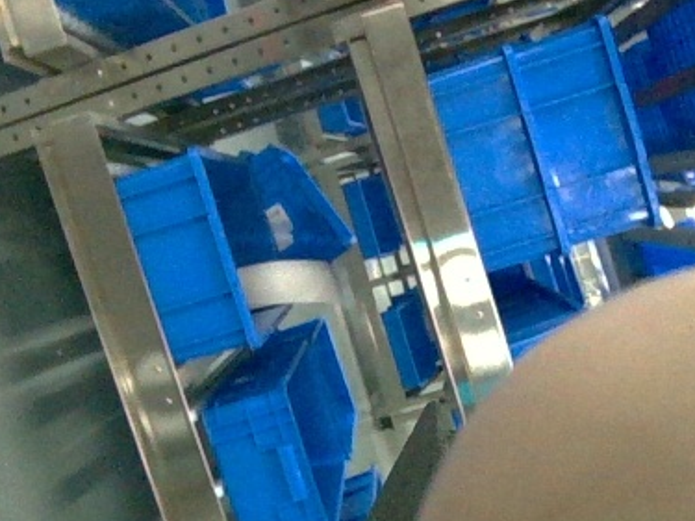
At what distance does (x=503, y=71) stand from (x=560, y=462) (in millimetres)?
1141

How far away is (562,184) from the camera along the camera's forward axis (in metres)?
1.152

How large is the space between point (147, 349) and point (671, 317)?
4.148 feet

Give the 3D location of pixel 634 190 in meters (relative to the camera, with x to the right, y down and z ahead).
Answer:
(0.451, -0.110, 1.133)

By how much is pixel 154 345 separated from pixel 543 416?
1255 millimetres

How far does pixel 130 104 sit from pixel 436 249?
0.605m

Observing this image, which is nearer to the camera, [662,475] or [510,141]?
[662,475]

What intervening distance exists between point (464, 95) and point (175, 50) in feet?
1.701

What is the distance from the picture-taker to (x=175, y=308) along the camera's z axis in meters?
1.275

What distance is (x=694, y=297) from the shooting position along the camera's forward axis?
0.227 ft

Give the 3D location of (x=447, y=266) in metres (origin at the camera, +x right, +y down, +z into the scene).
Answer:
(0.157, 0.010, 1.160)

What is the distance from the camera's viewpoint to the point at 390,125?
1145mm

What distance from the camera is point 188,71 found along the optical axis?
1.326 metres

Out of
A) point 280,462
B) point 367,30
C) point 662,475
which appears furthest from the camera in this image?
point 280,462

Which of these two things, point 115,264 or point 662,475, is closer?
point 662,475

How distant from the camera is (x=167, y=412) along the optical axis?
4.208ft

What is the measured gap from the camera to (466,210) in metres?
1.140

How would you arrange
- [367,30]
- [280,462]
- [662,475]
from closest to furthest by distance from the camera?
[662,475] → [367,30] → [280,462]

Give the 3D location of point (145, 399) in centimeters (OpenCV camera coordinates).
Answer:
(-33.2, 23.2, 128.5)

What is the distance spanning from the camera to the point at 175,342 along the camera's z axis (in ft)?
4.205

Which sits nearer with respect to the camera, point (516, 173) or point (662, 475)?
point (662, 475)

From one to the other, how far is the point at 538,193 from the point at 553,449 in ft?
3.726

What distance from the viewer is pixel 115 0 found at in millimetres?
1298
